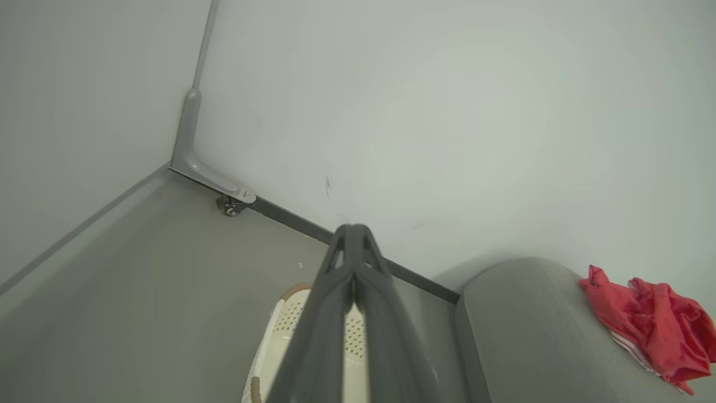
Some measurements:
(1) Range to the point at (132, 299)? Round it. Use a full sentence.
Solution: The camera sees the point at (132, 299) at a depth of 46 cm.
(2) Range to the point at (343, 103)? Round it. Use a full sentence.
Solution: The camera sees the point at (343, 103) at a depth of 57 cm.
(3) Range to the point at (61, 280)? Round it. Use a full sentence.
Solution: The camera sees the point at (61, 280) at a depth of 42 cm.
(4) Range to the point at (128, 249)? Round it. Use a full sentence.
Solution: The camera sees the point at (128, 249) at a depth of 51 cm.
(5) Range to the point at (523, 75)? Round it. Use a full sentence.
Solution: The camera sees the point at (523, 75) at a depth of 51 cm.
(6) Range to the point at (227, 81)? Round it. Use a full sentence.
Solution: The camera sees the point at (227, 81) at a depth of 56 cm.
